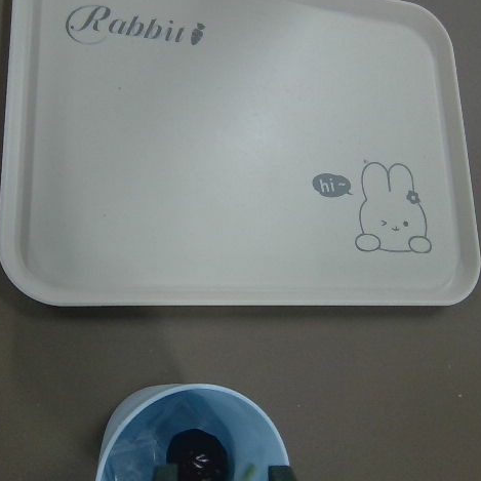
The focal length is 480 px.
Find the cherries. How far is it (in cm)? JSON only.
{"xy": [200, 454], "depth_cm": 23.5}
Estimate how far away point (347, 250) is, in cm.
31.0
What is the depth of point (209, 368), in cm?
27.2
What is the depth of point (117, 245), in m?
0.27
